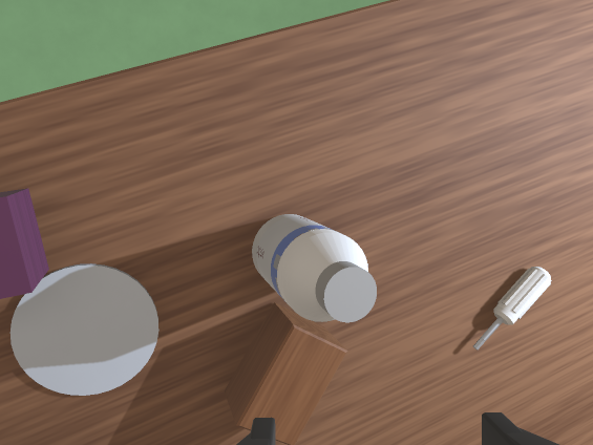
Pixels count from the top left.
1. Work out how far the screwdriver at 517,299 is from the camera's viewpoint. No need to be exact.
The screwdriver at 517,299 sits about 16 inches away.
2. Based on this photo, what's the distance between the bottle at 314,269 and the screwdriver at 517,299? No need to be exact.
It comes to 9 inches.
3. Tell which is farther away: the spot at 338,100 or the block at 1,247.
The spot at 338,100 lies farther out.
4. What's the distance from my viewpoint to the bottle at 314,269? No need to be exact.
I'd say 10 inches.
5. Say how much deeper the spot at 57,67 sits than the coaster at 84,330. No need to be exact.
That's about 23 inches.
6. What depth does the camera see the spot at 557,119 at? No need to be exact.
I'd estimate 16 inches.
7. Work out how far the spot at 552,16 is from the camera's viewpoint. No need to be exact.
It's about 16 inches away.
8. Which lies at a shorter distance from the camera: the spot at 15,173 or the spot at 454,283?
The spot at 15,173 is nearer.
